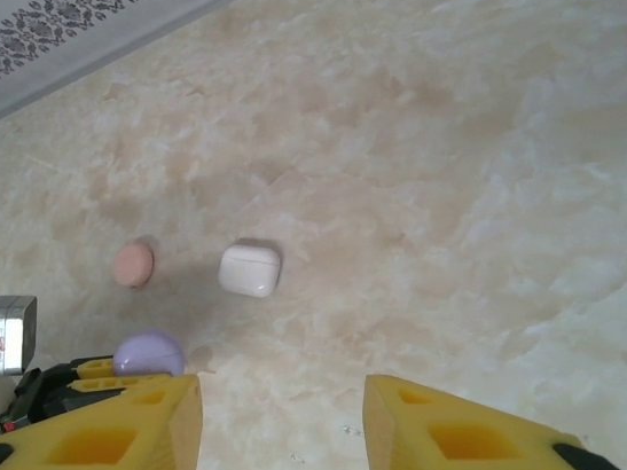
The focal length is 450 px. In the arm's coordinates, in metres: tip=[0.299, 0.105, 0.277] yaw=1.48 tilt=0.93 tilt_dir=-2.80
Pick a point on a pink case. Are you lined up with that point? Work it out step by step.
Pink case: pixel (133, 264)
Going straight down, the gripper lands at: (468, 394)
Error right in the picture ≈ -0.315 m
Error up in the picture ≈ 0.133 m
Picture right, in the arm's axes = (cos(yaw), sin(yaw)) = (cos(1.48), sin(1.48)) = (0.091, 0.996)
Picture up, in the arm's axes = (-sin(yaw), cos(yaw)) = (-0.996, 0.091)
Move = error right × picture right + error up × picture up = -0.315 × (0.091, 0.996) + 0.133 × (-0.996, 0.091) = (-0.161, -0.302) m
New position = tip + move = (0.299, 0.105) + (-0.161, -0.302) = (0.138, -0.197) m
Length of the move = √((-0.161)² + (-0.302)²) = 0.342 m
Lined up (within 0.02 m)? 0.342 ≥ 0.02, so no
